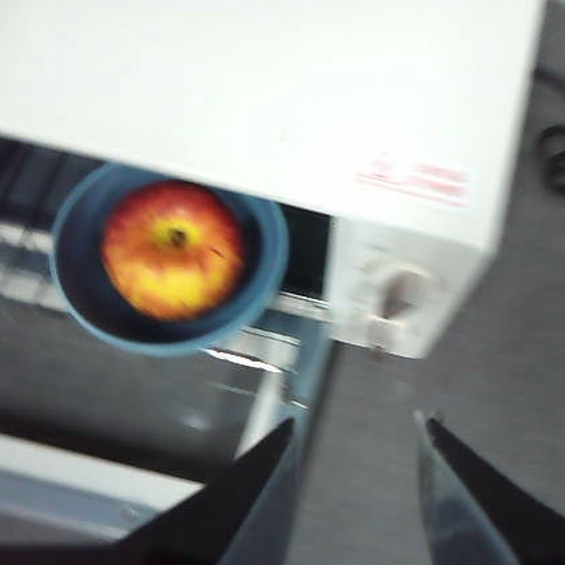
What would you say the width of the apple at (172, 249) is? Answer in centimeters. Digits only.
7.2

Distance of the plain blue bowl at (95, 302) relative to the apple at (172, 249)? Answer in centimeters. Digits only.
5.1

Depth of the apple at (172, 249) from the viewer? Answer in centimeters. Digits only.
30.6

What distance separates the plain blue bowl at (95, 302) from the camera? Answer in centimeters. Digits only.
31.3

